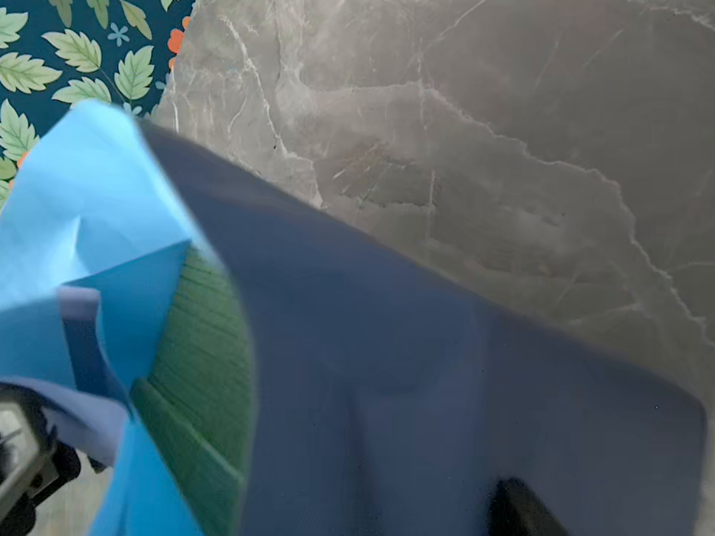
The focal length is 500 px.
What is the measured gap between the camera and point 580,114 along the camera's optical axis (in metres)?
0.244

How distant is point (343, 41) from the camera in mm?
388

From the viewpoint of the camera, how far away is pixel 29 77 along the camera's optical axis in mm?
592

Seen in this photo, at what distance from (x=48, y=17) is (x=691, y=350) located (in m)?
0.736

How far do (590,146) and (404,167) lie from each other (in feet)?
0.358

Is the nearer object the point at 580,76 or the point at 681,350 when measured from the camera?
the point at 681,350

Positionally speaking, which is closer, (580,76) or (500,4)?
(580,76)

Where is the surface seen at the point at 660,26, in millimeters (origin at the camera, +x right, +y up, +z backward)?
(139, 105, -228)

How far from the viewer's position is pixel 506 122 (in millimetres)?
271

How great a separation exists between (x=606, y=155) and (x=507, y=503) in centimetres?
18.4

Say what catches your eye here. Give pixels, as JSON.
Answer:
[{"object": "gift box", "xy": [202, 346]}]

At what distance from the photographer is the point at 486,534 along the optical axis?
0.100 m

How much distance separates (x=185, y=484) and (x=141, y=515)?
0.033ft

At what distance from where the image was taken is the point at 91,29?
2.064 ft

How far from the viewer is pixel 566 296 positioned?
22.9 centimetres

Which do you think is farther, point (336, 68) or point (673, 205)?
point (336, 68)

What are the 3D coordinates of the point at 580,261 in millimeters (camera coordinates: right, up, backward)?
(99, 4, -228)

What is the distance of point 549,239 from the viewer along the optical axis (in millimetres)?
240
